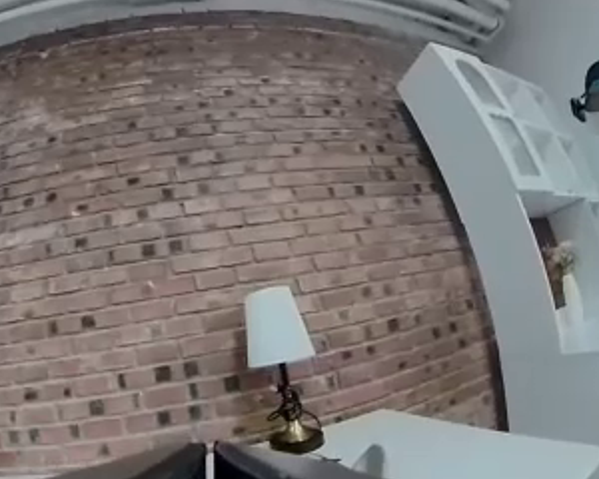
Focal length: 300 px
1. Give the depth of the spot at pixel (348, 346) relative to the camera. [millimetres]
870mm
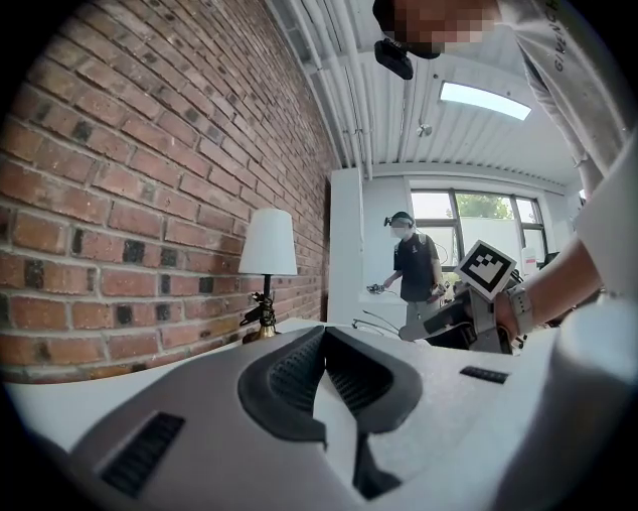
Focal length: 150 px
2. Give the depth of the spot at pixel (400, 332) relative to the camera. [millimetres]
210mm
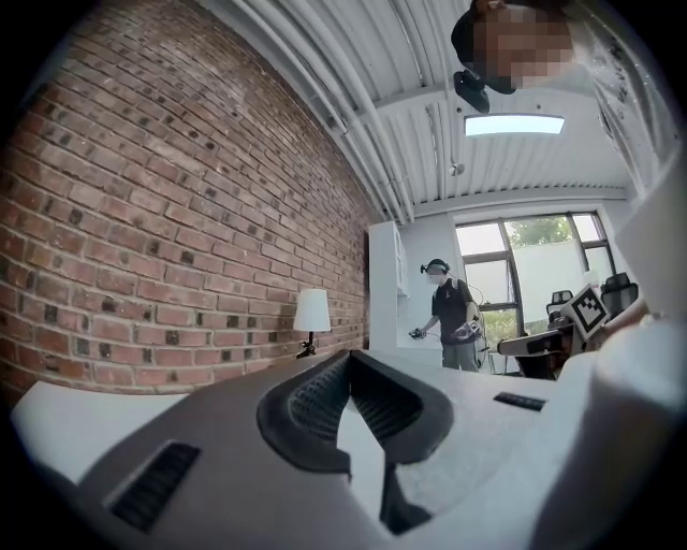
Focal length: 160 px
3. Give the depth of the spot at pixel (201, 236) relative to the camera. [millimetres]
404mm
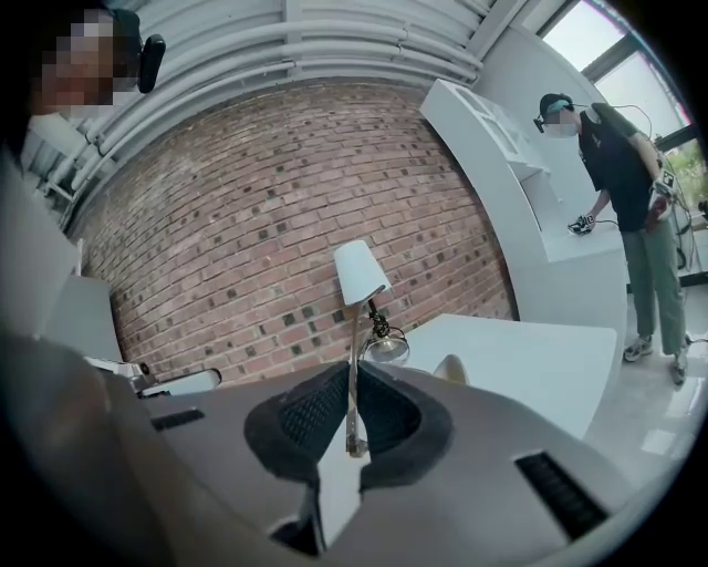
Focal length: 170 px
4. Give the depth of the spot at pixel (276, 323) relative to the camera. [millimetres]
585mm
